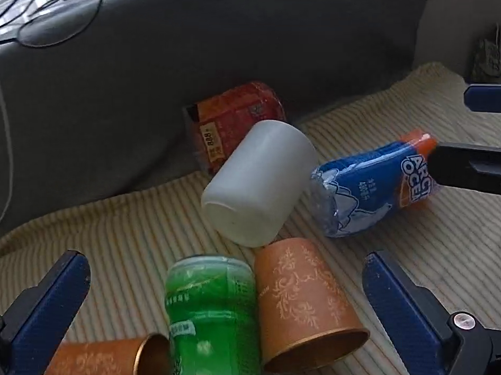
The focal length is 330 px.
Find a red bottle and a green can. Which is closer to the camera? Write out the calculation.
Red bottle: at (232, 119), depth ≈ 32.6 cm
Green can: at (213, 341), depth ≈ 17.4 cm
Depths: 17.4 < 32.6
Closer to the camera: green can
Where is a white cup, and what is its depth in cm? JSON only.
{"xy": [259, 183], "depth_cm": 24.7}
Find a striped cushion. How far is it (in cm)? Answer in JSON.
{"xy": [418, 230], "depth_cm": 26.2}
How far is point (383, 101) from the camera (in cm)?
38.9
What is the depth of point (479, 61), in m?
0.590
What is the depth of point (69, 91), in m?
0.284
